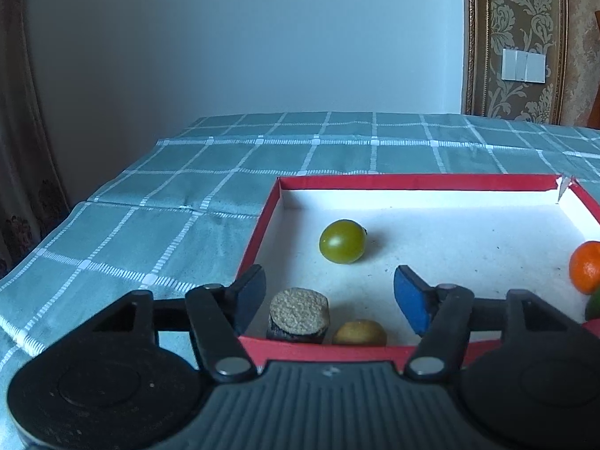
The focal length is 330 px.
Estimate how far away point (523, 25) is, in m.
0.730
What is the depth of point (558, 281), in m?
0.215
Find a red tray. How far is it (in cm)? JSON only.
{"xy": [411, 181], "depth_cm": 31.5}
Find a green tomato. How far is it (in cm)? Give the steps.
Location: (343, 241)
Endpoints: (320, 237), (366, 245)
Size in the image = √((366 − 320)² + (245 − 237)²) = 47 px
Actual size ≈ 3.5 cm
Depth = focal length × actual size ÷ size in the image = 330 × 3.5 ÷ 47 = 24.6 cm
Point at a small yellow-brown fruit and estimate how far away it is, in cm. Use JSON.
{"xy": [360, 332], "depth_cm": 16.5}
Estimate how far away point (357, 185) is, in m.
0.317
